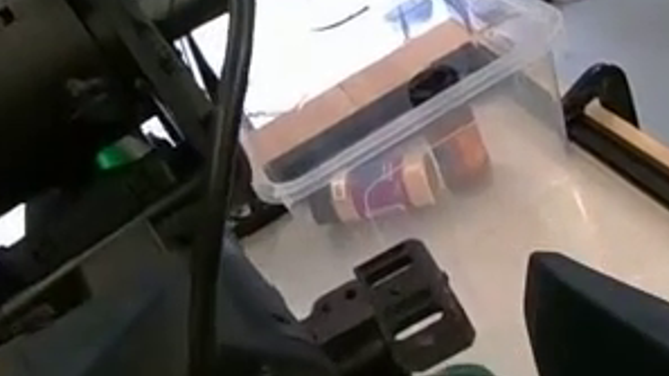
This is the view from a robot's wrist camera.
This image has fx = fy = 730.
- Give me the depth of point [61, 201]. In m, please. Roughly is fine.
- ~0.21 metres
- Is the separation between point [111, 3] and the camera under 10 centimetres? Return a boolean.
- false
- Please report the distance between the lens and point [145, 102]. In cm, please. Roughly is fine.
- ~21 centimetres
